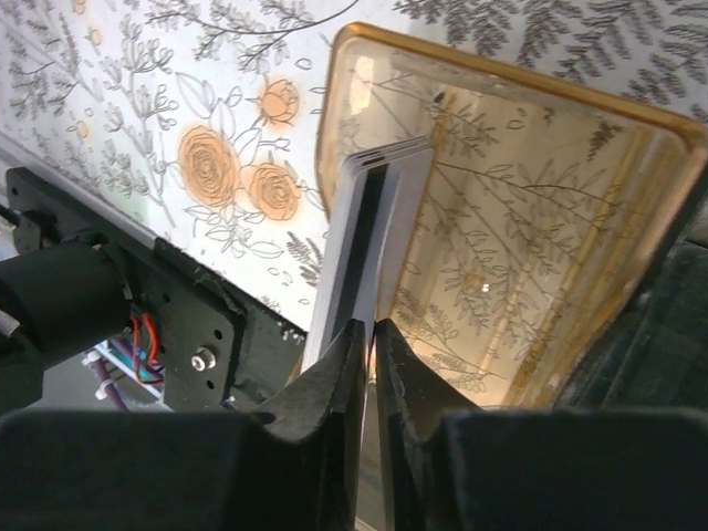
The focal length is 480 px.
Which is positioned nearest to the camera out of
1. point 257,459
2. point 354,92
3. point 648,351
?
point 257,459

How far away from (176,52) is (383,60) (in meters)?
0.106

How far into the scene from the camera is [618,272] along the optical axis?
15.5 cm

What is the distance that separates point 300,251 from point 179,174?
0.079 metres

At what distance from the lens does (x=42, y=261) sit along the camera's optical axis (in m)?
0.258

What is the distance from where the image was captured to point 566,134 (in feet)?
0.492

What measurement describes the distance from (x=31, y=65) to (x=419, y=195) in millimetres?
248

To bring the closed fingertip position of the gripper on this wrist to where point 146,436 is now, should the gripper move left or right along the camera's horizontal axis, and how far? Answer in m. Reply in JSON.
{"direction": "left", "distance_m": 0.020}

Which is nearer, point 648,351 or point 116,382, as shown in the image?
point 648,351

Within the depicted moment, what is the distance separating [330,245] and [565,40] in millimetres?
94

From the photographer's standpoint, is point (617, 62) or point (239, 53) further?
point (239, 53)

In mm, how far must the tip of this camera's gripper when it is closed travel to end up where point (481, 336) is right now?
62

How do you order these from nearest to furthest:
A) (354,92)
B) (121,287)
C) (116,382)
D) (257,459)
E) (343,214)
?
(257,459)
(343,214)
(354,92)
(121,287)
(116,382)

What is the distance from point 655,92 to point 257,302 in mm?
194

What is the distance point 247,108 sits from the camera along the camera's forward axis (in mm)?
211

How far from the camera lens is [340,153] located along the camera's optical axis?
0.642 ft

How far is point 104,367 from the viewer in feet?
1.181

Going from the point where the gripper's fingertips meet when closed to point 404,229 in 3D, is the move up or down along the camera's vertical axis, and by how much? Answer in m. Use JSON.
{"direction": "up", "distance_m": 0.034}

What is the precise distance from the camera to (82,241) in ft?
0.922

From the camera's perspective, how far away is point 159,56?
227 mm

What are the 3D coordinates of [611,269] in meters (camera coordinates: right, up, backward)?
(0.086, -0.001, -0.156)

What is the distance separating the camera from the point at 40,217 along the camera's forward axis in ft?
1.010

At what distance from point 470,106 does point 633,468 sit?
150 millimetres

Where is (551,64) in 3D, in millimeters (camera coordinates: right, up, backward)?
(61, 62, -146)

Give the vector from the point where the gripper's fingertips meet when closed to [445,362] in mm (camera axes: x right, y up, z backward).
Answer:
(34, -21, -54)

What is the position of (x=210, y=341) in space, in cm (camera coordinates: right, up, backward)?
(-7.9, -4.2, -26.9)

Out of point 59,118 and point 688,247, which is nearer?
point 688,247
